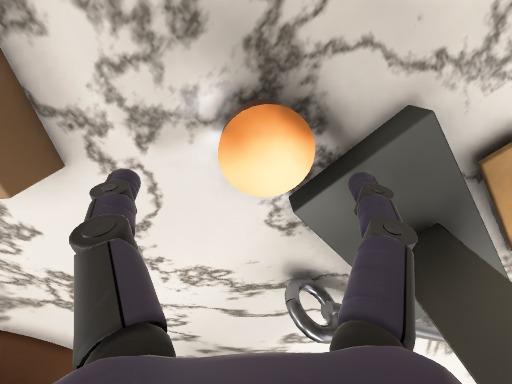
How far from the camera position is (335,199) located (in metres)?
0.174

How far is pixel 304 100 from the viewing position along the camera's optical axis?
158 millimetres

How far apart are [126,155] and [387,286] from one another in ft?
0.626

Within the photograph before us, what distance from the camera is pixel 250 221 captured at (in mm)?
215

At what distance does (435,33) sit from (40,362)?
562 mm

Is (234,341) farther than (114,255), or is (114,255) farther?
(234,341)

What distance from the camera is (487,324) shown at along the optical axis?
0.135 metres

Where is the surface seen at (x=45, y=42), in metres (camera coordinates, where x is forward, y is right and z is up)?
(0.133, -0.132, 0.094)

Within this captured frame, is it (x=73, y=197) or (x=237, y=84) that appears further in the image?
(x=73, y=197)

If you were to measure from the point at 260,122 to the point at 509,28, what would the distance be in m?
0.178

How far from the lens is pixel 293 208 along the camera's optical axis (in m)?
0.182

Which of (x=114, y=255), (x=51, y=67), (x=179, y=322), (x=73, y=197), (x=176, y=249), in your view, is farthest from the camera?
(x=179, y=322)

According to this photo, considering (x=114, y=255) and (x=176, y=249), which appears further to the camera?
(x=176, y=249)

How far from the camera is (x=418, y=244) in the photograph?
191 mm

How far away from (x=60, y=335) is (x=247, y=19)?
1.485 ft

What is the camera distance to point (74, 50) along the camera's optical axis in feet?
0.445

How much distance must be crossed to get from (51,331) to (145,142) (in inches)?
13.22

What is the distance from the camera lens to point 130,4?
12.6cm

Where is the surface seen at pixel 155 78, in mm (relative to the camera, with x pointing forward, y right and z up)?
(146, -69, 78)

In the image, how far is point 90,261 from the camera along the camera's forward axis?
6.7cm

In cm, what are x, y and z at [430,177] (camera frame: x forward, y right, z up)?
(16.8, 13.8, 1.1)

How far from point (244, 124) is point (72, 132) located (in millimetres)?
134

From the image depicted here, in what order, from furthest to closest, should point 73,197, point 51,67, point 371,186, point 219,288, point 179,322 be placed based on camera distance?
1. point 179,322
2. point 219,288
3. point 73,197
4. point 51,67
5. point 371,186
